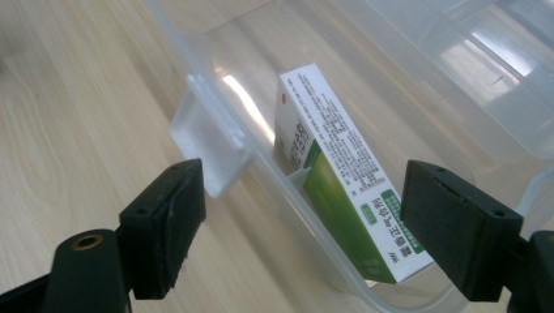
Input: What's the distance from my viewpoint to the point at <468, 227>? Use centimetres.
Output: 7.2
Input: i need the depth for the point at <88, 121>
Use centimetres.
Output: 27.2
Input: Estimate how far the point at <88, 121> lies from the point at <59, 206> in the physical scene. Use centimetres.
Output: 8.2
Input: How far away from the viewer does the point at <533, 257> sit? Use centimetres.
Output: 6.1
